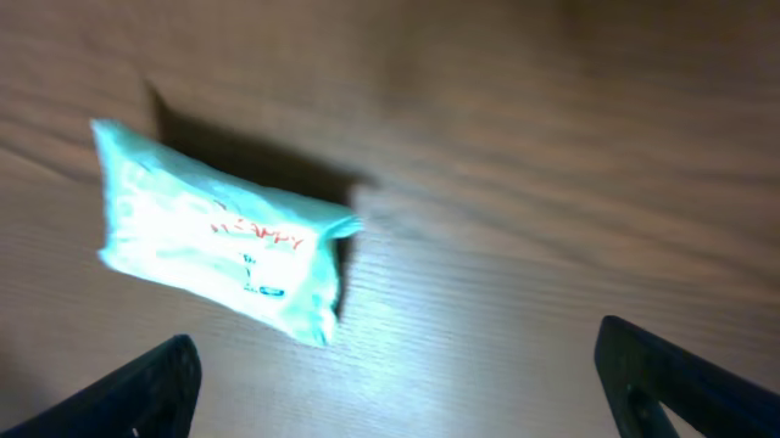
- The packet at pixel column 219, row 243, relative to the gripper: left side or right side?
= left
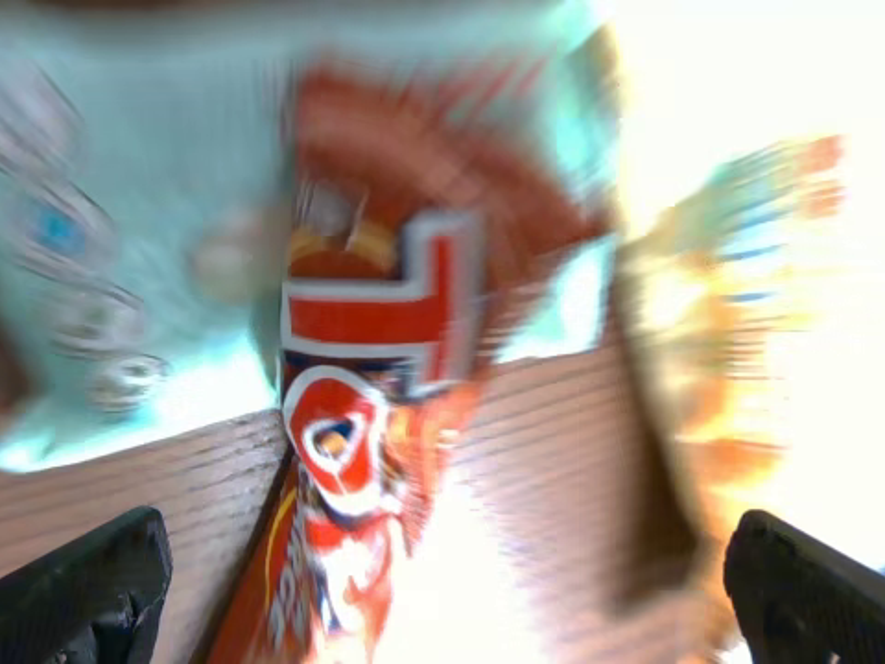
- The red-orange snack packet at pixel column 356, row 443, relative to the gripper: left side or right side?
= left
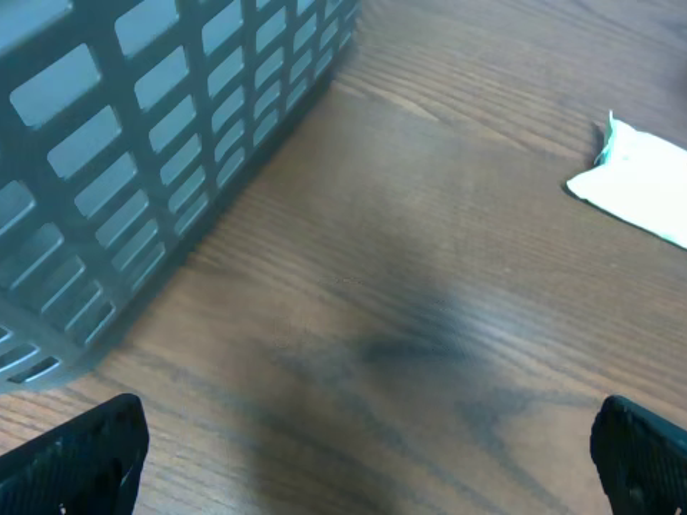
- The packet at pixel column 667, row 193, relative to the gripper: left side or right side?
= right
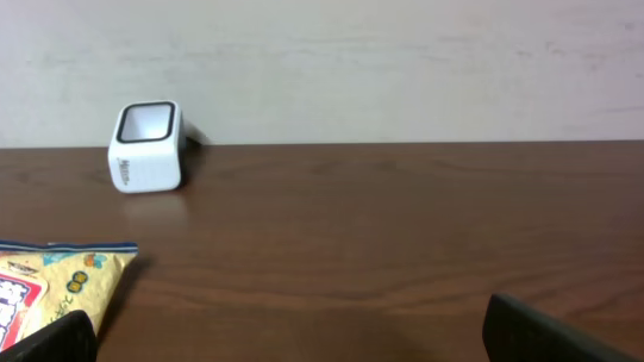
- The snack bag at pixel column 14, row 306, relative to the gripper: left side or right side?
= left
